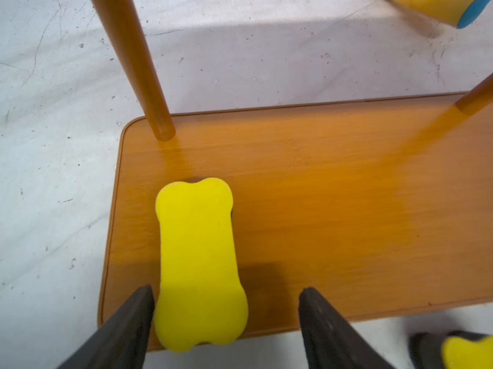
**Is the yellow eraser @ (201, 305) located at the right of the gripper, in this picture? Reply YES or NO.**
NO

